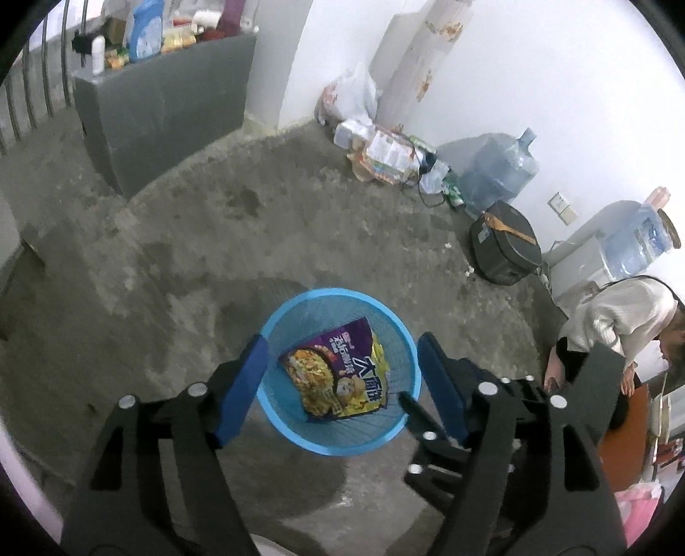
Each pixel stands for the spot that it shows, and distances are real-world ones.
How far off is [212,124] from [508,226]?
112.0cm

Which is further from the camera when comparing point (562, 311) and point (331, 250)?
point (562, 311)

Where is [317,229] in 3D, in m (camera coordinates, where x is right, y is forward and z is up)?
(-0.077, 0.770, 0.125)

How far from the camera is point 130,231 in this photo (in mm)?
560

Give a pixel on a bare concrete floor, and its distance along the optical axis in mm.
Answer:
[214, 240], 644 mm

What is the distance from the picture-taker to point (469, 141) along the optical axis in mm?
1061

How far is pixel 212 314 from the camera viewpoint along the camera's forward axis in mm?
552

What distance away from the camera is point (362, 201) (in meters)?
0.893

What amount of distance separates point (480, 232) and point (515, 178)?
1.081 ft

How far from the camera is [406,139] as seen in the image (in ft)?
3.415

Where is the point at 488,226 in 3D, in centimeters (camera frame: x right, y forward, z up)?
(52.8, 83.9, 16.7)

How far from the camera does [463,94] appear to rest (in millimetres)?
916

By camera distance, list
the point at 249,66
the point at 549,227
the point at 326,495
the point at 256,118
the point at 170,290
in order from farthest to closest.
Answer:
the point at 549,227 > the point at 256,118 > the point at 249,66 > the point at 170,290 > the point at 326,495

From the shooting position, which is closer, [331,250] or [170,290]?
[170,290]

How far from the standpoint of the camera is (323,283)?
0.689 meters

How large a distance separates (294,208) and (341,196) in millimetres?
181

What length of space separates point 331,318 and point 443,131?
112.3 cm

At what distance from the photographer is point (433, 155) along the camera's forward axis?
1.065 metres

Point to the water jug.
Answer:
[501,171]
